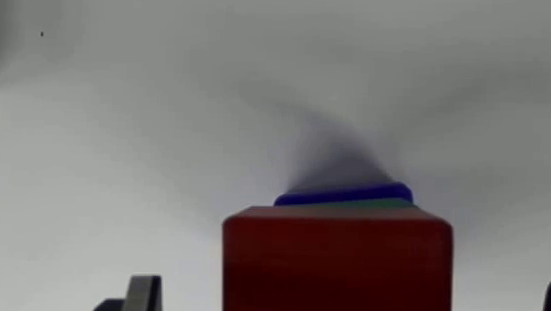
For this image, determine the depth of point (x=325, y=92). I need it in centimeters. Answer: 30.3 centimeters
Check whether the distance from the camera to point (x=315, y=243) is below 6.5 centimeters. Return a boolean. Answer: False
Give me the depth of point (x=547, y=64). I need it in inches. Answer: 11.7 inches
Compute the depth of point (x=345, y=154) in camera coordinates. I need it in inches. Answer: 11.9 inches
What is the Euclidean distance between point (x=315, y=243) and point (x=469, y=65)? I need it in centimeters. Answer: 17.0 centimeters
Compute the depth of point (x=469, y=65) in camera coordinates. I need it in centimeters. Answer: 29.9 centimeters
